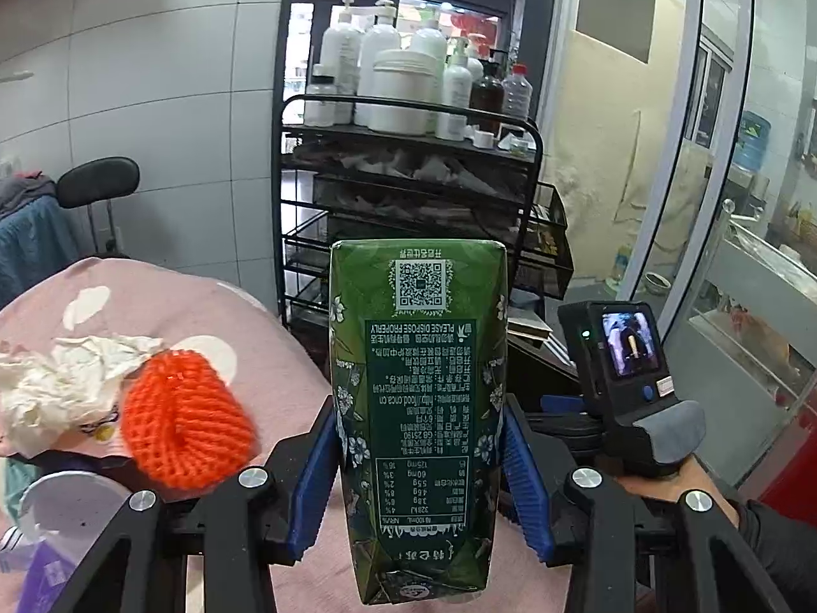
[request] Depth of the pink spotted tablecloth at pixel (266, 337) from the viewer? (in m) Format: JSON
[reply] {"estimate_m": 0.325}
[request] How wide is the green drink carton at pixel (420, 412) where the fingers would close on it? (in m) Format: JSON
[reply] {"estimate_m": 0.044}
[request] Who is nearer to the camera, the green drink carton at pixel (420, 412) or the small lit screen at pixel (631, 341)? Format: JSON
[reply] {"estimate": "green drink carton"}
